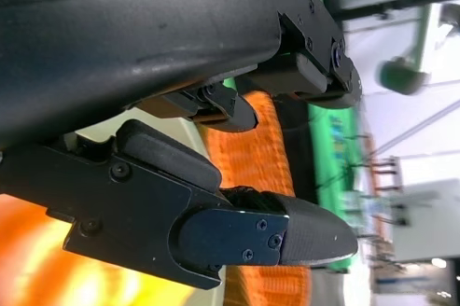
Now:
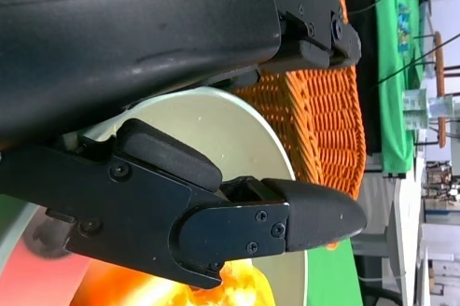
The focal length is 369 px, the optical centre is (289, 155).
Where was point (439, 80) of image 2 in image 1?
[373, 177]
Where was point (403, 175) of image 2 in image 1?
[345, 270]
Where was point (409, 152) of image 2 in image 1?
hidden
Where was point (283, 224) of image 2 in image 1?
moved
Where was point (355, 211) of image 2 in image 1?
on the gripper
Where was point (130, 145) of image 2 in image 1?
on the gripper
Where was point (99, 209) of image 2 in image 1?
on the gripper
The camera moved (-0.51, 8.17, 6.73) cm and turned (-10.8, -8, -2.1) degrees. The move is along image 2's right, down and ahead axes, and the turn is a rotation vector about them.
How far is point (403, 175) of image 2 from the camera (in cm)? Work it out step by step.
Same point in image 1: (345, 270)
Lens distortion: small
Corrected for the turn = (345, 270) rotated by (10.8, 8, 2.1) degrees = (393, 202)
Disparity in y = 202 - 175 = 27 px
Pixels from centre = 202 - 155 = 47 px
Depth = (focal length × move down - pixels from centre × move ahead) / disparity = (369 × 8.17 - 47 × 6.73) / 27 = (3014.73 - 316.31) / 27 = 2698.42 / 27 = 99.9 cm
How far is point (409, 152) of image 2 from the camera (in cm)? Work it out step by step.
Same point in image 1: hidden, so can't triangulate
Depth by eye ≈ 97.8 cm
